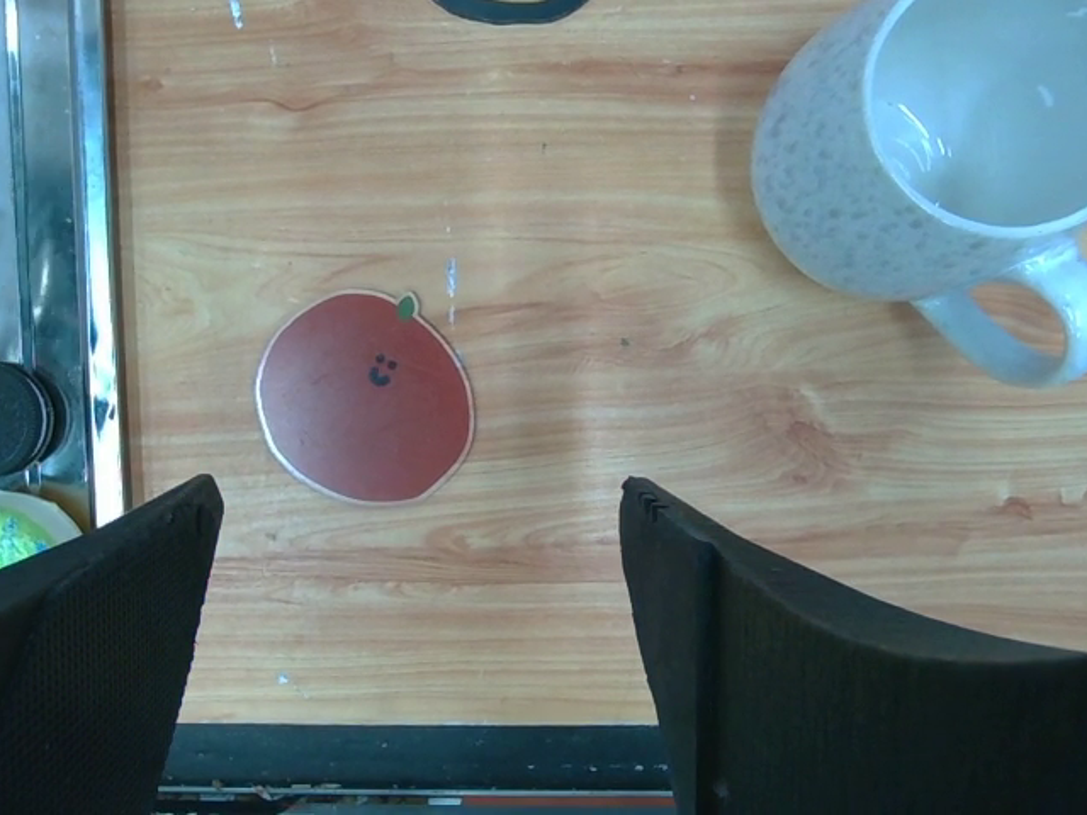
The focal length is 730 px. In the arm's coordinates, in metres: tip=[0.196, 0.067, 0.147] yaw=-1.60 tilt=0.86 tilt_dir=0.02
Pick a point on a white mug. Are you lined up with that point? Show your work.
White mug: pixel (985, 145)
Spot straight below the gripper: (458, 449)
Gap right in the picture ≈ 0.183 m
Gap up in the picture ≈ 0.107 m
Picture right, in the arm's axes = (cos(yaw), sin(yaw)) = (cos(-1.60), sin(-1.60)) = (-0.029, -1.000)
Picture up, in the arm's axes = (-sin(yaw), cos(yaw)) = (1.000, -0.029)
Move = gap right × picture right + gap up × picture up = 0.183 × (-0.029, -1.000) + 0.107 × (1.000, -0.029) = (0.102, -0.186) m
Goal = tip + move = (0.196, 0.067) + (0.102, -0.186) = (0.298, -0.119) m
Length of the move = √(0.102² + (-0.186)²) = 0.212 m
Lined up (within 0.02 m)? 0.212 ≥ 0.02, so no
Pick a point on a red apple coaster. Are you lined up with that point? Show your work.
Red apple coaster: pixel (367, 398)
Spot straight below the gripper: (458, 449)
Gap right in the picture ≈ -0.036 m
Gap up in the picture ≈ 0.021 m
Picture right, in the arm's axes = (cos(yaw), sin(yaw)) = (cos(-1.60), sin(-1.60)) = (-0.029, -1.000)
Picture up, in the arm's axes = (-sin(yaw), cos(yaw)) = (1.000, -0.029)
Move = gap right × picture right + gap up × picture up = -0.036 × (-0.029, -1.000) + 0.021 × (1.000, -0.029) = (0.022, 0.035) m
Goal = tip + move = (0.196, 0.067) + (0.022, 0.035) = (0.218, 0.102) m
Length of the move = √(0.022² + 0.035²) = 0.041 m
Lined up (within 0.02 m)? 0.041 ≥ 0.02, so no
